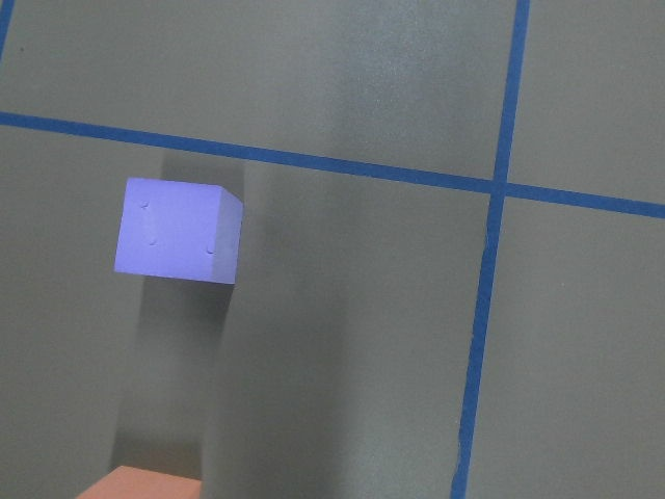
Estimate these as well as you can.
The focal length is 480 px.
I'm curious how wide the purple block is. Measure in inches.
3.1 inches

